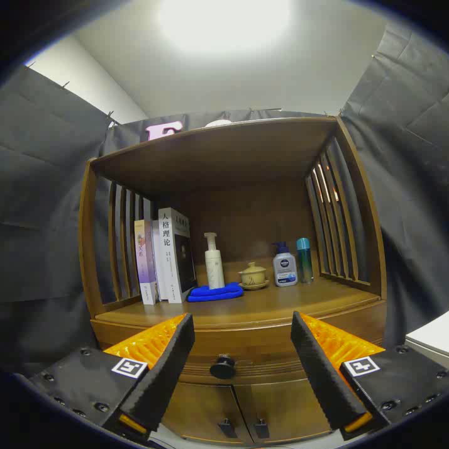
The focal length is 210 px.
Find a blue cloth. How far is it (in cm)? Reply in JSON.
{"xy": [203, 294], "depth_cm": 46.4}
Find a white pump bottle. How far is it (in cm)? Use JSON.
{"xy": [211, 255], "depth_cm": 54.5}
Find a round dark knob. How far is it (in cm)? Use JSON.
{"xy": [222, 370], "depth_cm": 22.9}
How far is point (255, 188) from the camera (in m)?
0.671
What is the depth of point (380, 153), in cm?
97.6
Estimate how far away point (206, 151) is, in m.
0.412
